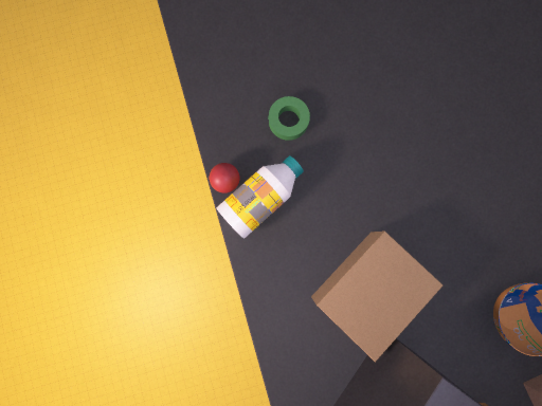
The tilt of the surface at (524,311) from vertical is 89 deg.
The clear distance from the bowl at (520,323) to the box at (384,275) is 88mm.
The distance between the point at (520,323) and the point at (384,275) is 226mm.
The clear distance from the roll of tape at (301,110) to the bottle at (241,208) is 33mm.
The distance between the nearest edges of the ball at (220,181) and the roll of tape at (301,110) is 79mm.
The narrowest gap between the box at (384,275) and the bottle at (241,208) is 119mm.
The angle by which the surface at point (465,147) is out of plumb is 90 deg.
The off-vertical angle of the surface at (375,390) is 0 deg.
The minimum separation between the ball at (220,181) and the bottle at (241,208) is 5mm.
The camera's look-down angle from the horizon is 84 deg.
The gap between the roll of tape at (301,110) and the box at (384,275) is 176mm.
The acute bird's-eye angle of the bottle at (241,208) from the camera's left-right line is 42 deg.
